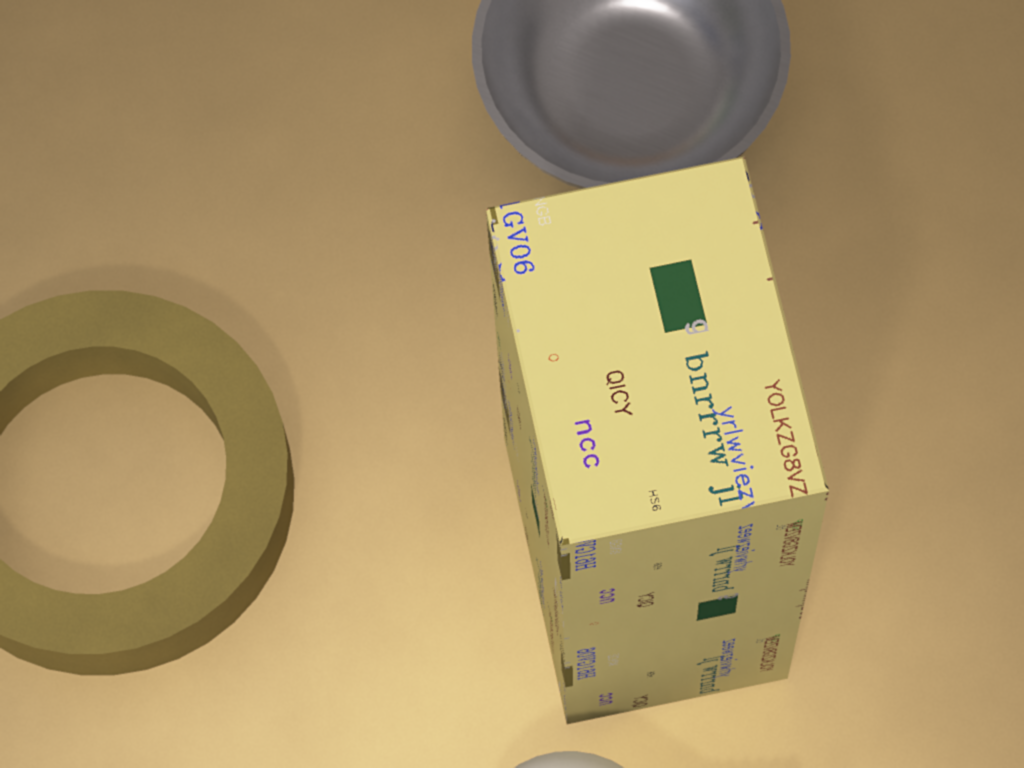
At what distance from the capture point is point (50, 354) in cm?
95.9

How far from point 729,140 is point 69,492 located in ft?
0.74

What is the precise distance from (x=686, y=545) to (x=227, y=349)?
0.693ft

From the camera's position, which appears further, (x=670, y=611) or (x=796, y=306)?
(x=796, y=306)

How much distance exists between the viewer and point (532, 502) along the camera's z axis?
874 millimetres

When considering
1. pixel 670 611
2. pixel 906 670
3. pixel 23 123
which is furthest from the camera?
pixel 23 123

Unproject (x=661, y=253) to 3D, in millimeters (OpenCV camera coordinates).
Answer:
(37, -32, 799)

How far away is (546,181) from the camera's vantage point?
3.282 ft

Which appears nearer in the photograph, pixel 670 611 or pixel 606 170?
pixel 670 611

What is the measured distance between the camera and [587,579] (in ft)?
2.65

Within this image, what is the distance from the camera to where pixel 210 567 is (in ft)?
3.07

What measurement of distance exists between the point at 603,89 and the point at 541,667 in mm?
184

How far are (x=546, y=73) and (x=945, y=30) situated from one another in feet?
0.41

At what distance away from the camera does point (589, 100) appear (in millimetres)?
1005

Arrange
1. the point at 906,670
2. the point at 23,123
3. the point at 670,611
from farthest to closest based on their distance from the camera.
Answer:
1. the point at 23,123
2. the point at 906,670
3. the point at 670,611

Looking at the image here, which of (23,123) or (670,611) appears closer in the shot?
(670,611)

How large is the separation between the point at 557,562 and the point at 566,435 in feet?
0.13

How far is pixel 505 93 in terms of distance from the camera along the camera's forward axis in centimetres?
99.5

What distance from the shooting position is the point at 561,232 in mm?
802

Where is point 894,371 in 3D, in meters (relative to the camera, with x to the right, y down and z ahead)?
(0.115, -0.004, 0.977)

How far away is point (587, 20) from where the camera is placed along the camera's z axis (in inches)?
39.93

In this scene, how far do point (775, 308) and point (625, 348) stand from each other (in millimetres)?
38

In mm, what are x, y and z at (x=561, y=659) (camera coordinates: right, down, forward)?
(14, 75, 891)
